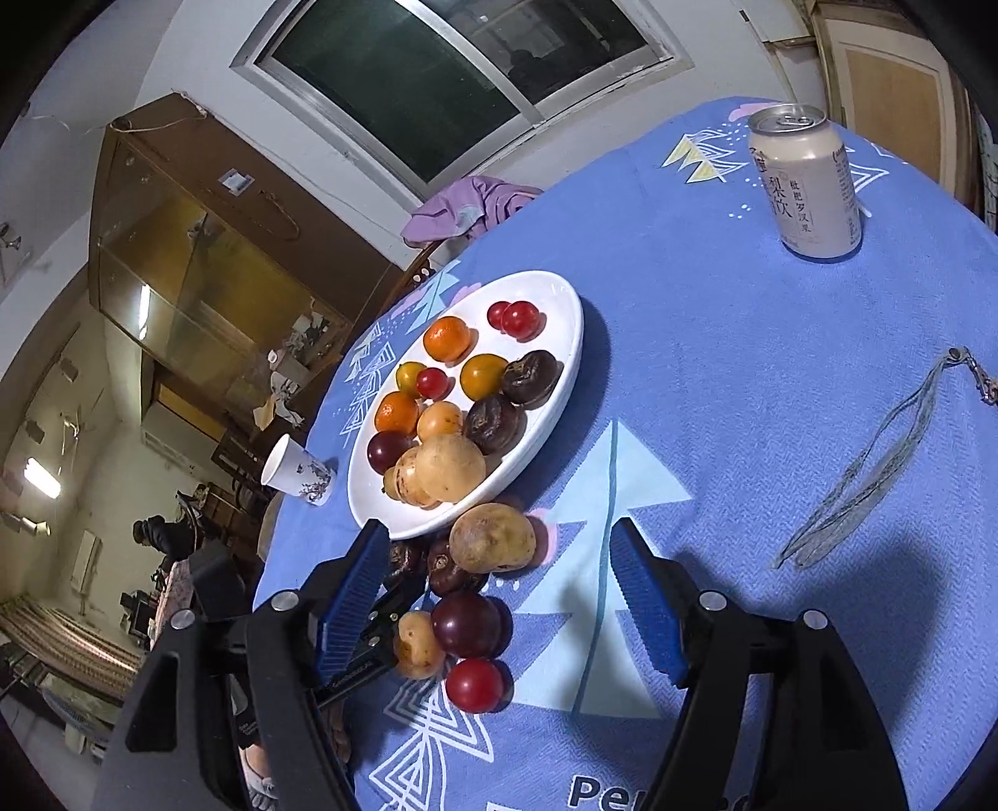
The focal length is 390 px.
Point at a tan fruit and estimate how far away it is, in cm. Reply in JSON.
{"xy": [492, 536], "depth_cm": 18.7}
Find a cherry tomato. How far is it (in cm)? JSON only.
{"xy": [473, 685], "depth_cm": 16.0}
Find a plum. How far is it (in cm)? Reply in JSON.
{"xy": [466, 624], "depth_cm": 18.1}
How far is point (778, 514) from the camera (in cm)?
13.2
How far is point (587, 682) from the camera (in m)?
0.148
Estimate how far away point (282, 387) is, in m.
1.392
